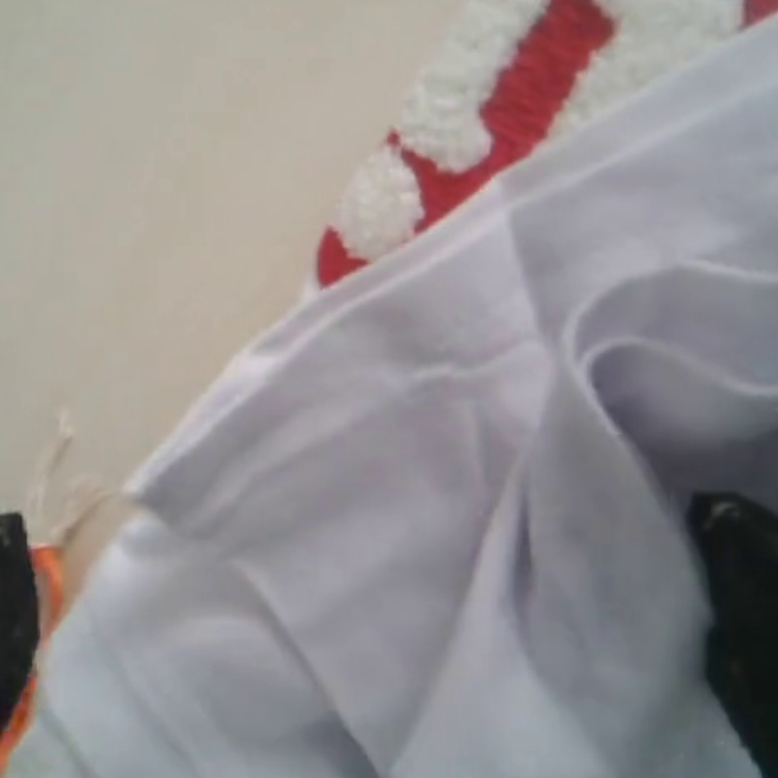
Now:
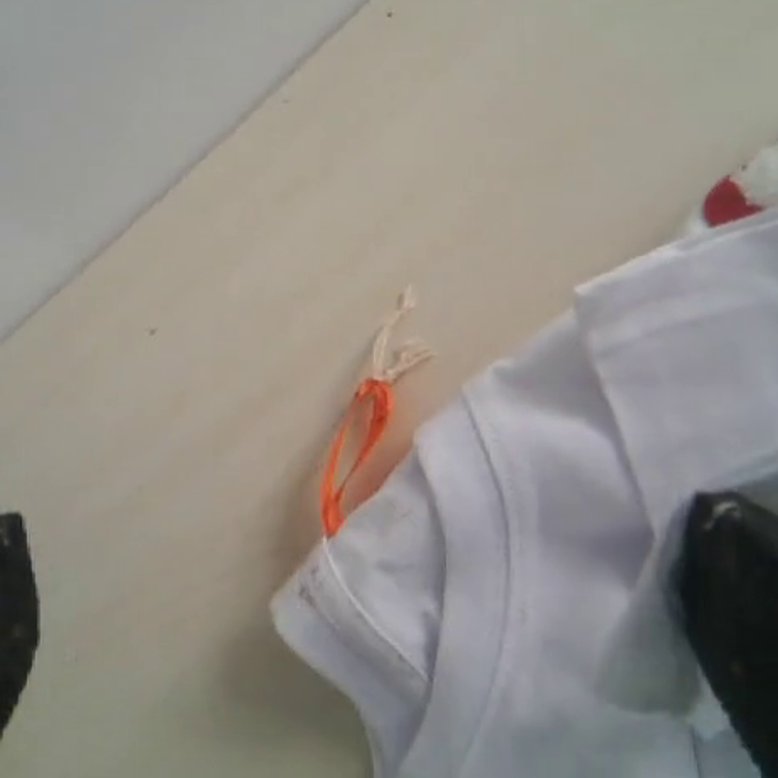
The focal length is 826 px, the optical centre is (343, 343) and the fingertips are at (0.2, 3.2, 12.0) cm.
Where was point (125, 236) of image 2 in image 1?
out of view
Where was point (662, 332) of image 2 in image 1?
[275, 475]
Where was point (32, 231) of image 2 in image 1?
out of view
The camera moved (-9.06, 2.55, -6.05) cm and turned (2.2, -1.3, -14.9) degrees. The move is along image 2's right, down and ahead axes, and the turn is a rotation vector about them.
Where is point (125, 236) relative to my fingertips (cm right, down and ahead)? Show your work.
Match in image 1: out of view, so can't triangulate
Depth by eye ≈ 32.4 cm
Right of the camera = (x − centre x) × depth / focal length = (125 − 343) × 32.4 / 826 = -8.6 cm
Down from the camera = (y − centre y) × depth / focal length = (236 − 343) × 32.4 / 826 = -4.2 cm
From the fingertips = (right, down, depth) − fingertips = (-8.6, -4.2, 32.4) − (0.2, 3.2, 12.0) = (-8.8, -7.4, 20.4) cm
Between the fingers? no
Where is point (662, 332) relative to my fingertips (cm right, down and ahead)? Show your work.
Match in image 1: (275, 475)
Lens distortion: small
With the camera's turn undone = (275, 475) rotated by (-2.2, 1.3, 14.9) degrees = (257, 487)
Disparity in x = 257 − 662 = -405 px
Pixels from centre = 257 − 343 = -86 px
Depth = (focal length × move right − pixels from centre × move ahead) / disparity = (826 × (-9.06) − (-86) × (-6.05)) / (-405) = (-7483.56 − 520.3) / (-405) = -8003.86 / (-405) = 19.8 cm
Right of the camera = (x − centre x) × depth / focal length = (662 − 343) × 19.8 / 826 = 7.6 cm
Down from the camera = (y − centre y) × depth / focal length = (332 − 343) × 19.8 / 826 = -0.3 cm
From the fingertips = (right, down, depth) − fingertips = (7.6, -0.3, 19.8) − (0.2, 3.2, 12.0) = (7.4, -3.5, 7.8) cm
Between the fingers? no
